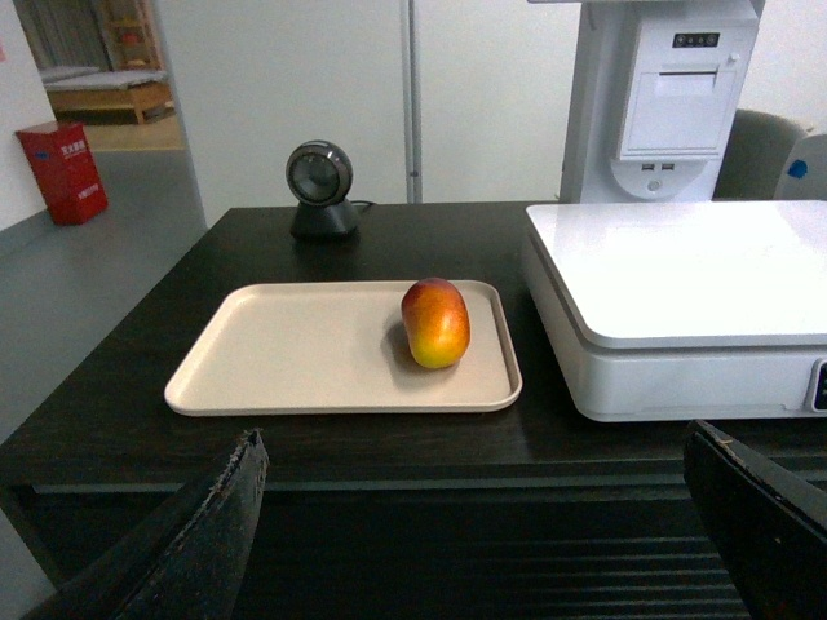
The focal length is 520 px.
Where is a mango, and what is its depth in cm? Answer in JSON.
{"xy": [434, 313], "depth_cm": 45.6}
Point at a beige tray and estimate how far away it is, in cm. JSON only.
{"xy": [282, 348], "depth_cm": 50.9}
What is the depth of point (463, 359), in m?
0.48
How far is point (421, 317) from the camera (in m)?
0.46
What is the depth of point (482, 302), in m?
0.57
